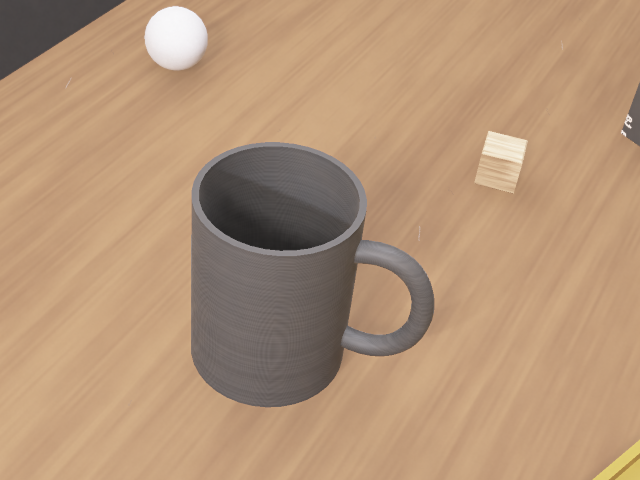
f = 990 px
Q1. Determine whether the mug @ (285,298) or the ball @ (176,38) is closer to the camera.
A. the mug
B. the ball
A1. A. the mug

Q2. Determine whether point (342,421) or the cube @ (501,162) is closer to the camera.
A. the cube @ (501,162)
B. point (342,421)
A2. B. point (342,421)

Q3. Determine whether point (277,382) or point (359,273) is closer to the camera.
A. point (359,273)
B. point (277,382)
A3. B. point (277,382)

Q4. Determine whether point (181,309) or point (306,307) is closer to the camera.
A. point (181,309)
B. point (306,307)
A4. B. point (306,307)

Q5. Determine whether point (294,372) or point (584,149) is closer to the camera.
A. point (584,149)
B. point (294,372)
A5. B. point (294,372)

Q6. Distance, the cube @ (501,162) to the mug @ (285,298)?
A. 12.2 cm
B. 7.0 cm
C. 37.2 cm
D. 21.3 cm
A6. D. 21.3 cm

